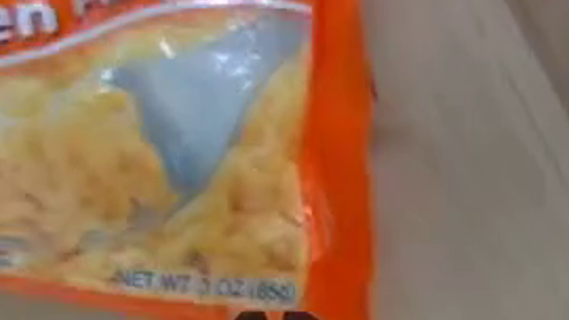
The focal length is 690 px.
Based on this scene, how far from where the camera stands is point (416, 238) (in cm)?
13.8

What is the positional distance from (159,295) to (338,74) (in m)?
0.053

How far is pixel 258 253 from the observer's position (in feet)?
0.406

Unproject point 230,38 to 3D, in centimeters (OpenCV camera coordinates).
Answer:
(-1.0, -2.1, 12.3)

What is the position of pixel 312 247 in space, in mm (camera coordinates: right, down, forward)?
(5, 16, 126)

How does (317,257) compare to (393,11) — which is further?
(393,11)

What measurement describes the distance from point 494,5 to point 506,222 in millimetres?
43

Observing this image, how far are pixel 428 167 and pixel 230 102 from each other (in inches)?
1.71

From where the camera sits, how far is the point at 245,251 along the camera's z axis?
12.4 centimetres

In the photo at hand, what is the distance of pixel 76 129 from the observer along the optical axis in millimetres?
120

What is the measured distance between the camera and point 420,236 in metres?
0.138

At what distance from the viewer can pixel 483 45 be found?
0.144 meters

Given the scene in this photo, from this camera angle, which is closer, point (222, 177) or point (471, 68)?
point (222, 177)

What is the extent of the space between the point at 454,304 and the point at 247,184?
0.048 metres

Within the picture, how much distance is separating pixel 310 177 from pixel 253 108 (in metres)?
0.017

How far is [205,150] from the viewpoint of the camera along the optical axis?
0.401 ft

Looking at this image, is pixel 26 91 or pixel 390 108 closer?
pixel 26 91

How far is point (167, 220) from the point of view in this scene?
4.84 inches

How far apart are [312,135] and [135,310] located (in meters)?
0.046

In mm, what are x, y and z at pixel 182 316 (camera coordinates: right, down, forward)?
(-19, 29, 126)

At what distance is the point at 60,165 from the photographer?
0.396 feet
